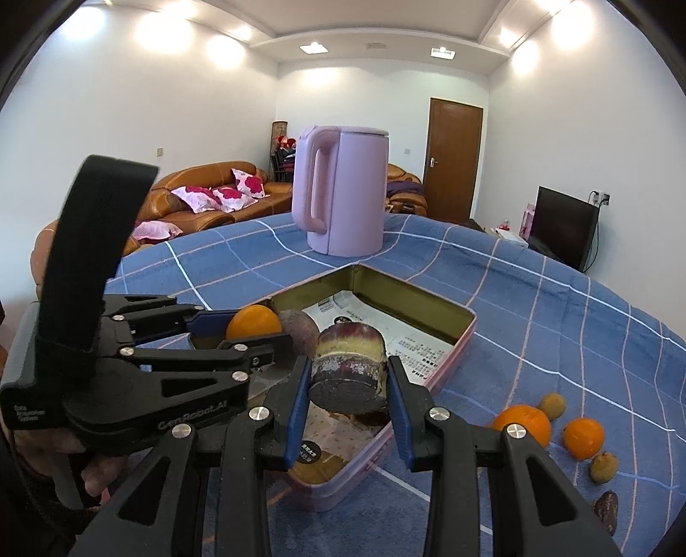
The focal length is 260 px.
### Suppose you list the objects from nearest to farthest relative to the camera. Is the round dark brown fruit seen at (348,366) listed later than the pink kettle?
no

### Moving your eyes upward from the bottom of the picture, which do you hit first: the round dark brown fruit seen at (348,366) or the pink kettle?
the round dark brown fruit

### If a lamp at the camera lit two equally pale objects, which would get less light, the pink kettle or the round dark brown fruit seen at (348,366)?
the pink kettle

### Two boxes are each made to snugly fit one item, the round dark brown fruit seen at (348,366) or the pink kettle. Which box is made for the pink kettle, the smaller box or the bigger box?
the bigger box

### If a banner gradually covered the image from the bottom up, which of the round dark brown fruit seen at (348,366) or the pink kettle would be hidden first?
the round dark brown fruit

